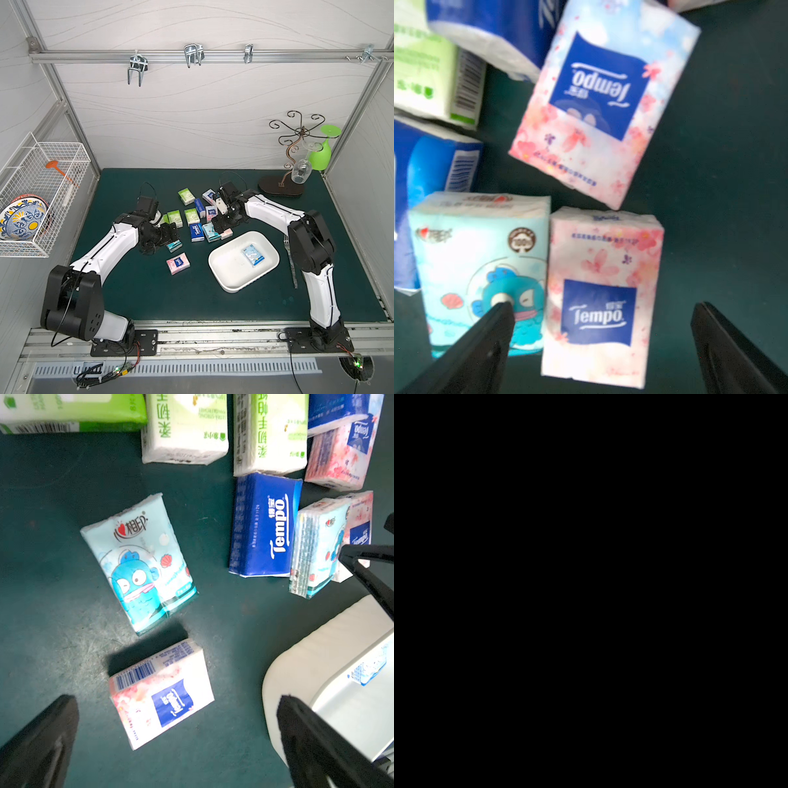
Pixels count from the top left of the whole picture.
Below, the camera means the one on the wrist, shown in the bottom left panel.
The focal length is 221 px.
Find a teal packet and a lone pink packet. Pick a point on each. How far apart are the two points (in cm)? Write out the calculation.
Teal packet: pixel (140, 565), depth ~ 13.4 cm
Lone pink packet: pixel (160, 693), depth ~ 16.1 cm
Difference in the image plane ~ 8.6 cm
Depth difference = 16.1 - 13.4 = 2.7 cm
Straight-line distance = sqrt(difference in the image plane**2 + depth difference**2) = sqrt(8.6**2 + 2.7**2) = 9.0 cm
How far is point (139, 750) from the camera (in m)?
0.20
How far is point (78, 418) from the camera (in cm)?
10.9
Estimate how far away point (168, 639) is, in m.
0.19
